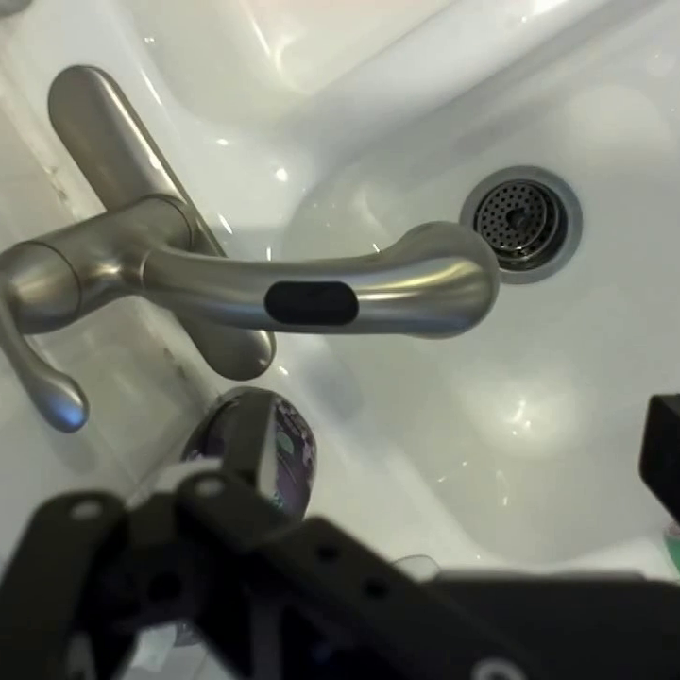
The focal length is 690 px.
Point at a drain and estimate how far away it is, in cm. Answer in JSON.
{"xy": [520, 206], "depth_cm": 65.6}
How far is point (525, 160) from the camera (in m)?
0.64
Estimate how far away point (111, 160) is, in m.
0.51
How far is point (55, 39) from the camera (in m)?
0.49
